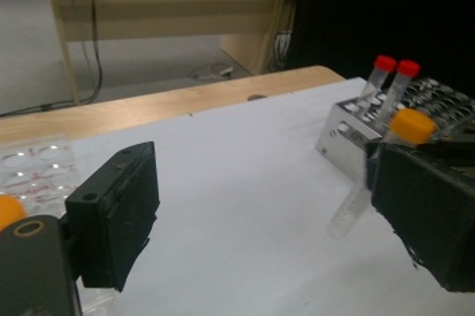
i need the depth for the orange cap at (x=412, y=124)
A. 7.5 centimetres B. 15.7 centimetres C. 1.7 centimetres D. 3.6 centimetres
B
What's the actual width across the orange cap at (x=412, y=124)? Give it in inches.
0.8 inches
